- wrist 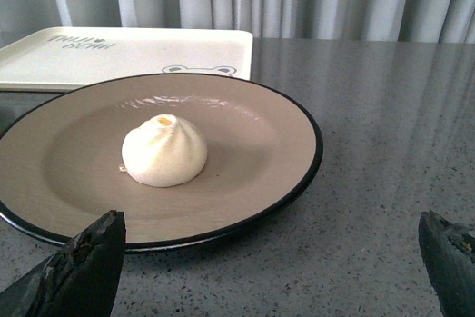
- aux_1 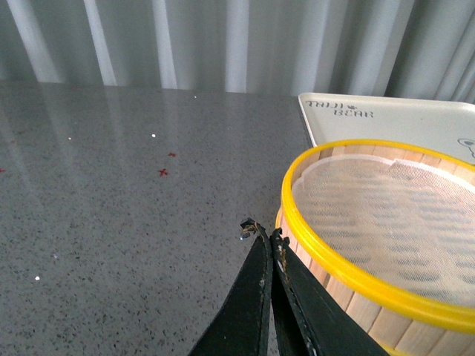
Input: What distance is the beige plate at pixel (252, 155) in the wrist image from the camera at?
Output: The beige plate at pixel (252, 155) in the wrist image sits about 27 cm away.
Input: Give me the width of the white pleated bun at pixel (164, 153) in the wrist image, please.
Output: Probably around 5 cm.
